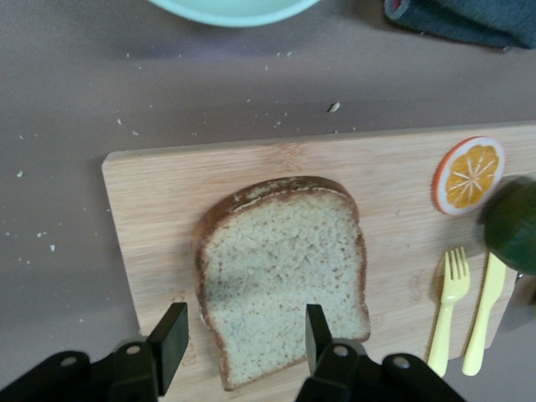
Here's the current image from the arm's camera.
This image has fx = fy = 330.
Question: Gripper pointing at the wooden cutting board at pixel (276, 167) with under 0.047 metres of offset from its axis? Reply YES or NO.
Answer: NO

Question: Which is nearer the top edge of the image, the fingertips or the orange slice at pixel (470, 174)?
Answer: The orange slice at pixel (470, 174)

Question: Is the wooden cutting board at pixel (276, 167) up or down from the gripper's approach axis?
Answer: Up

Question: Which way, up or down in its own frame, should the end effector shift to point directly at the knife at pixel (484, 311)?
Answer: Down

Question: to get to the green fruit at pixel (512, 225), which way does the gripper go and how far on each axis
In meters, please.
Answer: 0.173 metres right / 0.038 metres up / 0.054 metres forward

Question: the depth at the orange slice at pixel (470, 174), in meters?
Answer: 0.224 metres

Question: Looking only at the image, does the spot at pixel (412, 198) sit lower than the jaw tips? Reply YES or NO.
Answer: NO

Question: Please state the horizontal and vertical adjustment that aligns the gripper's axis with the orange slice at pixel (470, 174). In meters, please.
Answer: 0.151 metres right / 0.072 metres up

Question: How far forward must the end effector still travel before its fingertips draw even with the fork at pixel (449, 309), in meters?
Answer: 0.109 metres

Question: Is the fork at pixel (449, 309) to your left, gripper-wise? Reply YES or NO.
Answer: NO

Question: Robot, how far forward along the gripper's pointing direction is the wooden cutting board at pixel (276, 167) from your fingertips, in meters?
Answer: 0.031 metres

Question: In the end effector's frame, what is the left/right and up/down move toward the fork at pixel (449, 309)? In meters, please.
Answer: 0.168 metres right / 0.047 metres down

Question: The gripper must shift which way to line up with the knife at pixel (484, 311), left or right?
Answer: Right

